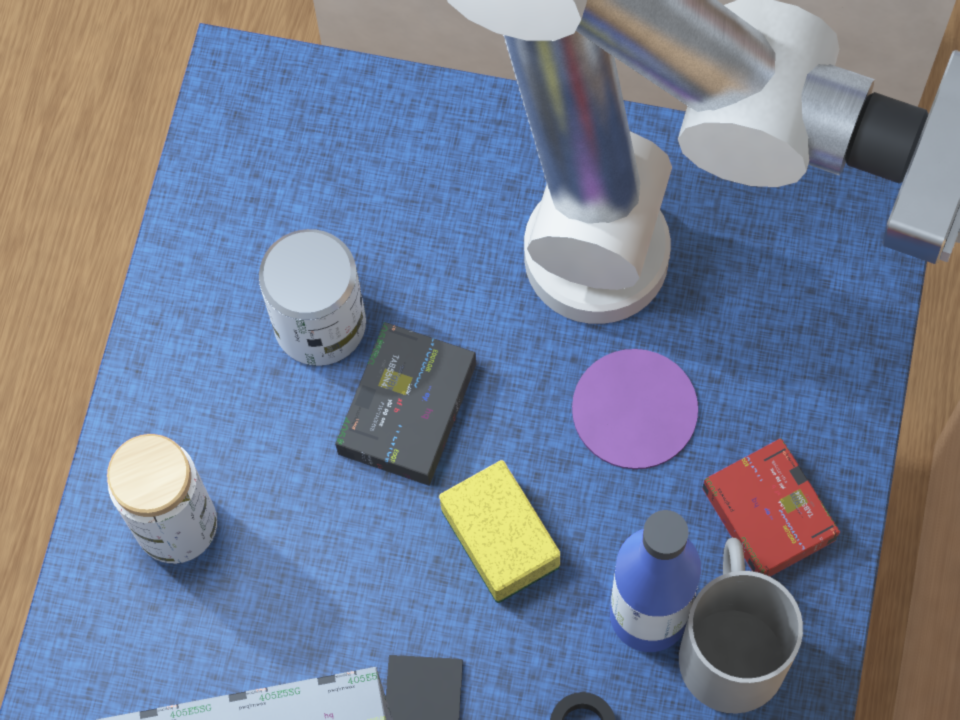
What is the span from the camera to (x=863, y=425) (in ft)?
5.720

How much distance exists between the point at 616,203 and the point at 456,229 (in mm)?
212

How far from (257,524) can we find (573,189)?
1.210 feet

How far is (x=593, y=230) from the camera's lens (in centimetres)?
164.9

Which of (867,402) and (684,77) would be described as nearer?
(684,77)

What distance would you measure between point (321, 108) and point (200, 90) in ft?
0.339

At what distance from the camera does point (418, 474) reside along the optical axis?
5.624ft

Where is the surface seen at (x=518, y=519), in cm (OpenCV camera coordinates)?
(2.9, 12.1, 168.1)

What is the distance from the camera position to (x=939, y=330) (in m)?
2.541

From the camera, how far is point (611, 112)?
1.525 m

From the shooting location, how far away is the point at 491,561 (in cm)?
167.1

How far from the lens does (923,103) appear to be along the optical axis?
264.0cm

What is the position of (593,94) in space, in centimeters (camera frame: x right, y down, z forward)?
(7.6, -17.7, 148.5)

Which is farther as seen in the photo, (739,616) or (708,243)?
(708,243)

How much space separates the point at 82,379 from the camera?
254.5 centimetres

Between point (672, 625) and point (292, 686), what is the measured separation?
0.357m
